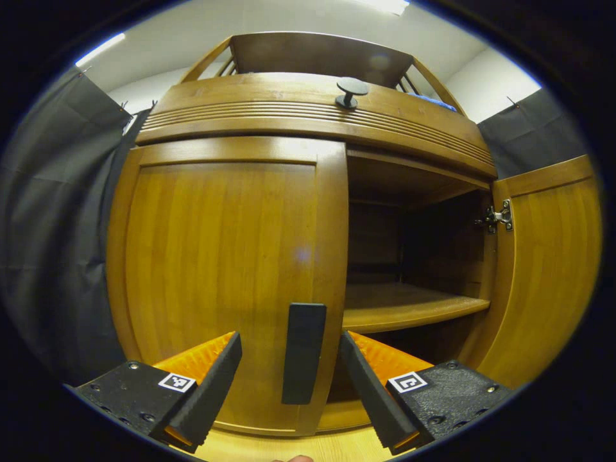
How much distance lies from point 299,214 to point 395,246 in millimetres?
455

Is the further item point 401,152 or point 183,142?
point 401,152

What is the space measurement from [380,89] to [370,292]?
0.427m

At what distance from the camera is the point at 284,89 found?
8.41 inches

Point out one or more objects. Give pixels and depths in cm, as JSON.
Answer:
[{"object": "round knob", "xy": [351, 92], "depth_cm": 18.0}, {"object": "bare shelf", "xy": [410, 305], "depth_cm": 27.4}]

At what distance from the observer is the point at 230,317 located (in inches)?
7.06

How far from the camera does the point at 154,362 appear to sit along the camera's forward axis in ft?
0.510

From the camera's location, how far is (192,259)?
0.594ft

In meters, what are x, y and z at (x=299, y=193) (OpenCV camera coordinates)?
(-0.008, -0.042, 0.200)

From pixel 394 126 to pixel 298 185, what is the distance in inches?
6.41

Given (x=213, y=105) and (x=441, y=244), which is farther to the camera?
(x=441, y=244)

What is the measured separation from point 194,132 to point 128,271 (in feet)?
0.668

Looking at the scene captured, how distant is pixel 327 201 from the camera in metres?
0.200

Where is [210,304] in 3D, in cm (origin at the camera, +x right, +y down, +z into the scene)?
(-9.8, 8.5, 17.8)

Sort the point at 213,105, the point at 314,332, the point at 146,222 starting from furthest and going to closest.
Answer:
the point at 213,105 → the point at 146,222 → the point at 314,332

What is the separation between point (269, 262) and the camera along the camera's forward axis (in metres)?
0.191

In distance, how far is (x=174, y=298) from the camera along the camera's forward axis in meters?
0.173

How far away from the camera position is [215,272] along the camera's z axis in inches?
7.21
